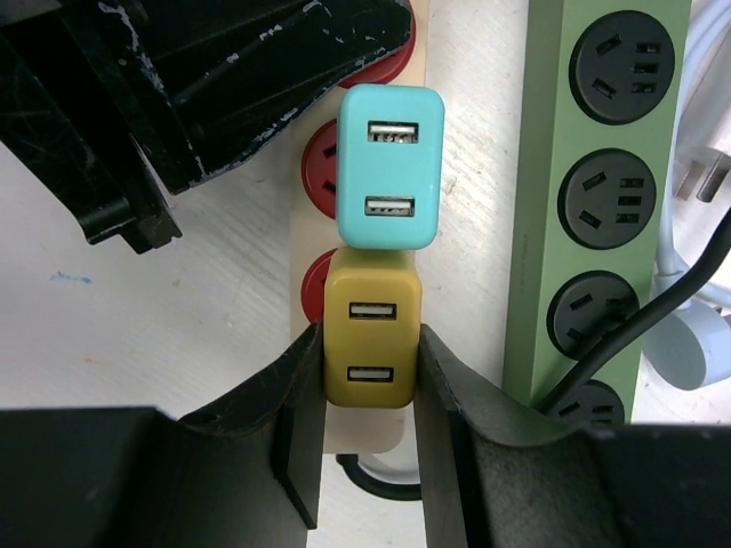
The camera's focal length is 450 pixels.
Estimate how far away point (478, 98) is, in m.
0.180
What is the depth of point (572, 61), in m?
0.153
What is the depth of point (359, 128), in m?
0.112
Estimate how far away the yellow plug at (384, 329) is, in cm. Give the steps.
True size ≈ 2.7 cm
Edge pixels: (324, 326), (420, 331)
Size in pixels = √((420 - 324)² + (331 - 326)²) = 96 px
Distance = focal length × true size / size in pixels = 450 × 2.7 / 96 = 12.7 cm
